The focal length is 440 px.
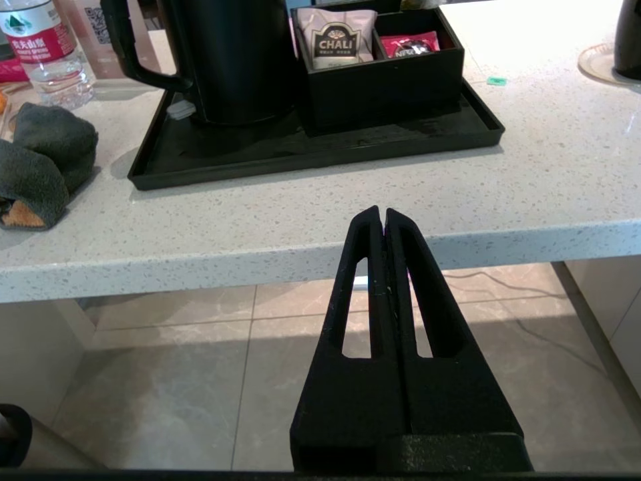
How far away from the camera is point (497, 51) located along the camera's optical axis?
0.539 meters

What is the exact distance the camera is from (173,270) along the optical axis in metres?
0.362

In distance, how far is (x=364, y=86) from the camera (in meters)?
0.451

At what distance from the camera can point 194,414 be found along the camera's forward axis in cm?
116.1

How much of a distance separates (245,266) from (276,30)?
25.4 cm

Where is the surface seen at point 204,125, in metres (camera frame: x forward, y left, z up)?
(0.495, 0.128, 0.128)

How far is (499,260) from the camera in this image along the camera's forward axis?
35.2 centimetres

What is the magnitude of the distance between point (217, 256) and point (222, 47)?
21.8cm

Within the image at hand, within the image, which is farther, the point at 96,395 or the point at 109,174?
the point at 96,395

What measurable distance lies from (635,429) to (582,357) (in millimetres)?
204

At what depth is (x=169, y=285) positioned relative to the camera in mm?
372

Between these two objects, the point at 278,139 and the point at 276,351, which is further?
the point at 276,351

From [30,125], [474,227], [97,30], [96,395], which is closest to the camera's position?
[474,227]

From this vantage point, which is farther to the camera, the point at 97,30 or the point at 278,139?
the point at 97,30

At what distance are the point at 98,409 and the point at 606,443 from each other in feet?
4.280

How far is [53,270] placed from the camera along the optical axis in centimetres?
36.5

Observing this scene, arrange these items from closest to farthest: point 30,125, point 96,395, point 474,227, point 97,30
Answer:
point 474,227 < point 30,125 < point 97,30 < point 96,395

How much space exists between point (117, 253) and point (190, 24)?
0.748ft

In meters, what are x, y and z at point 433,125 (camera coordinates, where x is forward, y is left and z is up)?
(0.442, -0.116, 0.117)

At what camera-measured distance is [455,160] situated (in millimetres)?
401

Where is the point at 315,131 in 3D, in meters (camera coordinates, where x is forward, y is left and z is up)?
(0.462, 0.005, 0.114)

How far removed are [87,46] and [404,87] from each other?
42.6cm

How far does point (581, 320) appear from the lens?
3.938 feet
